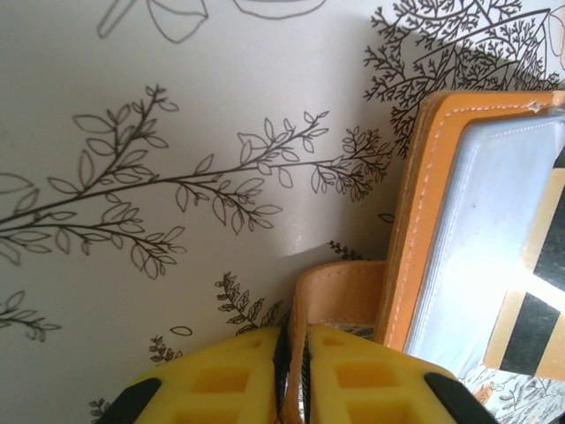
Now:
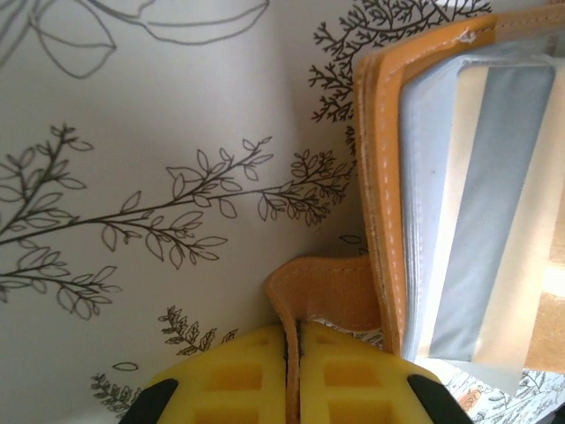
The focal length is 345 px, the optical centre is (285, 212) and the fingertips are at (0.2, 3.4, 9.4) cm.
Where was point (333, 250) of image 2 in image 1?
[371, 226]
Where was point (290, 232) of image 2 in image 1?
[337, 206]
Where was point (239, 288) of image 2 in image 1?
[288, 259]
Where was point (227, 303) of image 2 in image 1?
[276, 273]
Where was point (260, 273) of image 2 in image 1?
[307, 244]
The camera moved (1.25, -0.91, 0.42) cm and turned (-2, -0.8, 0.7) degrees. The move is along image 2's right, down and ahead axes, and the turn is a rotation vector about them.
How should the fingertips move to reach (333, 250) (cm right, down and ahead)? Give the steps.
Match in image 1: (371, 226)
Lens distortion: small
Without the rotation = (371, 226) rotated by (2, 0.8, -0.7) degrees = (376, 213)
Disparity in x = 376 - 333 = 43 px
Pixels from centre = 376 - 285 = 91 px
Depth = (focal length · move right - pixels from centre · move ahead) / disparity = (345 · 1.25 - 91 · 0.42) / 43 = (431.25 - 38.22) / 43 = 393.03 / 43 = 9.1 cm
Right of the camera = (x - centre x) · depth / focal length = (333 - 285) · 9.1 / 345 = 1.3 cm
Down from the camera = (y - centre y) · depth / focal length = (250 - 212) · 9.1 / 345 = 1.0 cm
From the fingertips = (right, down, depth) - fingertips = (1.3, 1.0, 9.1) - (0.2, 3.4, 9.4) = (1.1, -2.4, -0.3) cm
If I closed now, would that point be between the fingertips? no
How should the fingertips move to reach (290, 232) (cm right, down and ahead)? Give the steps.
Match in image 1: (337, 206)
Lens distortion: small
Without the rotation = (337, 206) rotated by (2, 0.8, -0.7) degrees = (342, 193)
Disparity in x = 342 - 290 = 52 px
Pixels from centre = 342 - 285 = 57 px
Depth = (focal length · move right - pixels from centre · move ahead) / disparity = (345 · 1.25 - 57 · 0.42) / 52 = (431.25 - 23.94) / 52 = 407.31 / 52 = 7.8 cm
Right of the camera = (x - centre x) · depth / focal length = (290 - 285) · 7.8 / 345 = 0.1 cm
Down from the camera = (y - centre y) · depth / focal length = (232 - 212) · 7.8 / 345 = 0.5 cm
From the fingertips = (right, down, depth) - fingertips = (0.1, 0.5, 7.8) - (0.2, 3.4, 9.4) = (-0.1, -2.9, -1.6) cm
If I closed now, would that point be between the fingertips? no
